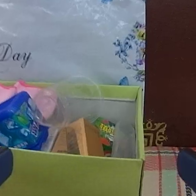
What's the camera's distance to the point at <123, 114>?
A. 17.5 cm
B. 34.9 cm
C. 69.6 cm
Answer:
B
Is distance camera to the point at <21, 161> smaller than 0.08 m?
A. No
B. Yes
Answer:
A
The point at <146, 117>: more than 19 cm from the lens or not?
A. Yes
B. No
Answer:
A
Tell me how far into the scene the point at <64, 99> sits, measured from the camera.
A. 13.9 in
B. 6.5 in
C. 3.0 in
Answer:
A
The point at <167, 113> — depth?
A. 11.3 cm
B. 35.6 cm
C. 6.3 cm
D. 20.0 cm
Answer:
B
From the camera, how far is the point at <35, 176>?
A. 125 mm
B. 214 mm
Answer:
B
